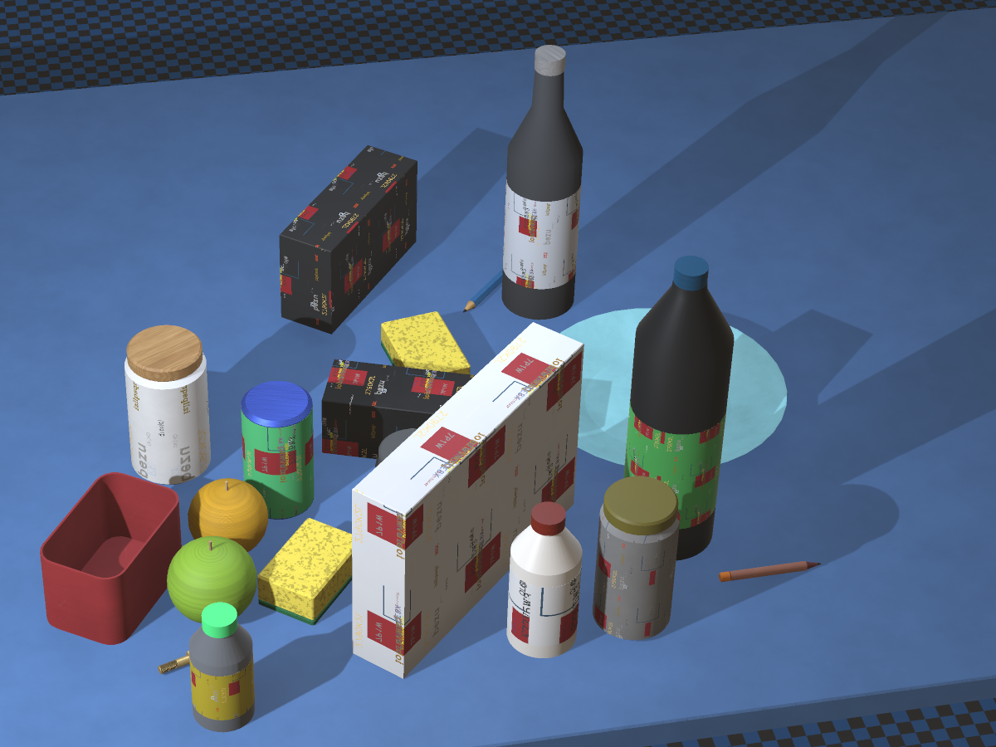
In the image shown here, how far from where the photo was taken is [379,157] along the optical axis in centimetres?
278.8

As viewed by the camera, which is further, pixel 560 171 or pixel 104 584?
pixel 560 171

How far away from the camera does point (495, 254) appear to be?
9.318ft

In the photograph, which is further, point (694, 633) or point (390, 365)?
point (390, 365)

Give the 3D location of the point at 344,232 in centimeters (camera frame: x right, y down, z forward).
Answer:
(-15.5, -14.2, 268.2)

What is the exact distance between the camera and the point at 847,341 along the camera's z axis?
2.742m

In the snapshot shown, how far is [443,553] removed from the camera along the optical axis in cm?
231.8

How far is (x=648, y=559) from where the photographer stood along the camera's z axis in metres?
2.324

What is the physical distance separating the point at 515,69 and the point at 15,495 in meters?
0.907

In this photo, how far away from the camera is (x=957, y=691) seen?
237.5cm

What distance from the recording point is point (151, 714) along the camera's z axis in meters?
2.305

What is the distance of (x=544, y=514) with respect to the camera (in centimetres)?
230.4

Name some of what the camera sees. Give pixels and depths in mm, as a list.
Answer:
- bottle [222, 671]: 2244 mm
- sponge [422, 344]: 2669 mm

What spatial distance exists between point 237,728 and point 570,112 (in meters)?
1.023

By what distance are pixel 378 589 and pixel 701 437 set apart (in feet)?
1.071

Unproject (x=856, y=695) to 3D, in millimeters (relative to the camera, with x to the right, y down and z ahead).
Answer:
(318, 285, 2351)

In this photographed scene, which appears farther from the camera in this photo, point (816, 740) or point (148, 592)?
point (816, 740)

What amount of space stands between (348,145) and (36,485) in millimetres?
646
